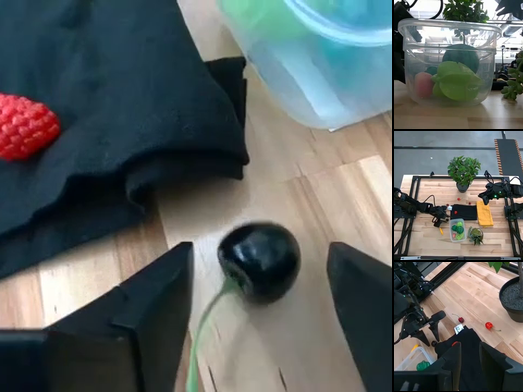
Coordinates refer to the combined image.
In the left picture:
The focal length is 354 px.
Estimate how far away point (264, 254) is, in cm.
10.6
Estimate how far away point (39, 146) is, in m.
0.125
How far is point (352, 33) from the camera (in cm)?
8.1
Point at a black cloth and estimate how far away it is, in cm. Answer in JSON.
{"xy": [119, 98], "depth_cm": 12.1}
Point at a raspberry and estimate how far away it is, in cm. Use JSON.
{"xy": [13, 124], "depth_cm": 11.9}
